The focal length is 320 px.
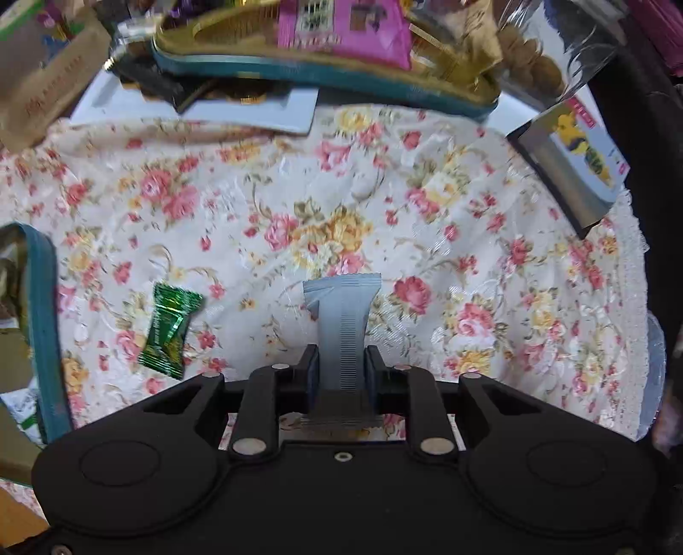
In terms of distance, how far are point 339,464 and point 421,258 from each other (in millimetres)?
171

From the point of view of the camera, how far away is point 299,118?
8.34 inches

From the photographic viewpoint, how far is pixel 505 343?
0.209 m

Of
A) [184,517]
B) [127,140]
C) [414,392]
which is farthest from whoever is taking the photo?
[127,140]

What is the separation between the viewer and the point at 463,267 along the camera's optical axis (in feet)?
0.740

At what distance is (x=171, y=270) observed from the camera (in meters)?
0.192

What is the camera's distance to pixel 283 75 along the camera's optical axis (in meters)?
0.198

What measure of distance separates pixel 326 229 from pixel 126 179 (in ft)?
0.539

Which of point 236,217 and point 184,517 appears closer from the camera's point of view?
point 184,517

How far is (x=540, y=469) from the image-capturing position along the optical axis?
0.047 meters

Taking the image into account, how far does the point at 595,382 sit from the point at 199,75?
440 mm

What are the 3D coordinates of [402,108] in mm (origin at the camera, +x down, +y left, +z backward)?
(-140, -48, -233)

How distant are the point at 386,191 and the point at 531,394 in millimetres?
197

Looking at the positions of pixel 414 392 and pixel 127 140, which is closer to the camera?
pixel 414 392

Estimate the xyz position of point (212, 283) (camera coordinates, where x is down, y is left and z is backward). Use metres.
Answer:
(0.004, 0.086, -0.195)

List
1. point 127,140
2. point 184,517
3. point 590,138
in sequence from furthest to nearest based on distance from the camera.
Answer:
point 590,138 → point 127,140 → point 184,517

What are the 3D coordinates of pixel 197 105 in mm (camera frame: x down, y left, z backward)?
(-133, 113, -200)

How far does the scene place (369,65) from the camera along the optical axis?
0.199m

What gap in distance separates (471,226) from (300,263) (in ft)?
0.422

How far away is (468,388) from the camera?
0.086 meters

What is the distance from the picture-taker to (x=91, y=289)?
0.179 metres

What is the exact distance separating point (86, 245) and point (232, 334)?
0.462 ft
